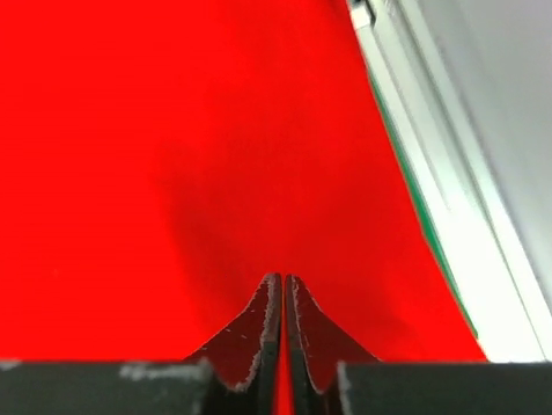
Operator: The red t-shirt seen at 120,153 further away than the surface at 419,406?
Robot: Yep
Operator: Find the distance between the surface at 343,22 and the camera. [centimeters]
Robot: Somewhere near 23.5cm.
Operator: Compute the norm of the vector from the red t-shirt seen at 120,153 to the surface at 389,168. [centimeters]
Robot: Close to 12.9cm.
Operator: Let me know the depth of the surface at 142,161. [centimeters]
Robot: It's 21.3cm away.
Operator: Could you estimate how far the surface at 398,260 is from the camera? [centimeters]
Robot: Approximately 22.2cm.
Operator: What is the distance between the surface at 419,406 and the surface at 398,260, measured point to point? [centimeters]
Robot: My estimate is 19.7cm.
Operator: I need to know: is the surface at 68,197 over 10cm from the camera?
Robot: Yep
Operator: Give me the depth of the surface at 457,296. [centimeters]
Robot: It's about 24.8cm away.
